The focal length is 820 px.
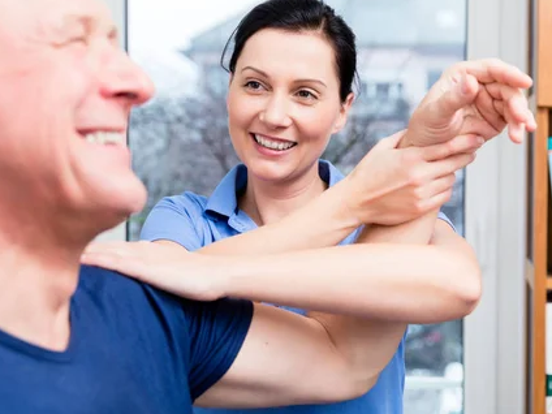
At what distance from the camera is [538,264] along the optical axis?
2.29 m

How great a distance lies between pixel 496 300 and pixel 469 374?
280 millimetres

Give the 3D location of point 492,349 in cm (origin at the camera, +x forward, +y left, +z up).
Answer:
(277, -73, -48)

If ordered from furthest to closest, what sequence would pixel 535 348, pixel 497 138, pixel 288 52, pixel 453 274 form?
pixel 497 138
pixel 535 348
pixel 288 52
pixel 453 274

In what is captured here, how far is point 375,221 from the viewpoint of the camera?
4.00ft

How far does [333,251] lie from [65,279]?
382 millimetres

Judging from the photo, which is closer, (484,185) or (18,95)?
(18,95)

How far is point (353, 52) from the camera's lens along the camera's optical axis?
161cm

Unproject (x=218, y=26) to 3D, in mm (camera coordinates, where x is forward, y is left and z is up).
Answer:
(2861, 204, 635)

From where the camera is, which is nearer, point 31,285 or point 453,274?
point 31,285

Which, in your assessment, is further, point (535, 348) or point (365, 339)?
point (535, 348)

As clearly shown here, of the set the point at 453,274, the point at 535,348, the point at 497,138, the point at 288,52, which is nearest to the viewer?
the point at 453,274

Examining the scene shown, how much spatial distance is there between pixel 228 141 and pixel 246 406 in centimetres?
186

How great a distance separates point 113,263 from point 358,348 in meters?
0.36

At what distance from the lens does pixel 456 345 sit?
2843 millimetres

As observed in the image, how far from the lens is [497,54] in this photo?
8.89 ft

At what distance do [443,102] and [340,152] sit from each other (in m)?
1.73

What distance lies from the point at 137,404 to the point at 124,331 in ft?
0.30

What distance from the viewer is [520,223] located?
8.82 ft

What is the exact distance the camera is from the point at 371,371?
1.14 meters

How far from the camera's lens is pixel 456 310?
1069 mm

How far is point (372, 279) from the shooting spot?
102 centimetres

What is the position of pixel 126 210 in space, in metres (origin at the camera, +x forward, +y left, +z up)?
(0.74, 0.13, 0.00)
